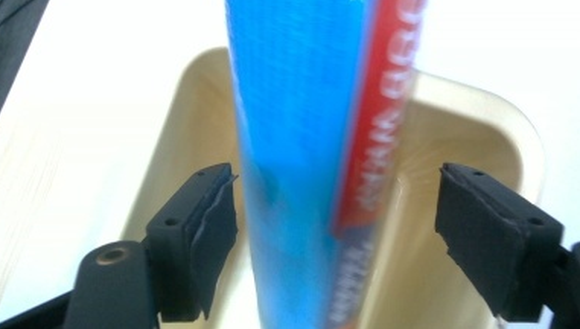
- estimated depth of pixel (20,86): 13 inches
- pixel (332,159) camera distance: 3 inches
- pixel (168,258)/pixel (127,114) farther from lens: pixel (127,114)
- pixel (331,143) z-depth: 3 inches
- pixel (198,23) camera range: 12 inches
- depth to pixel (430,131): 6 inches
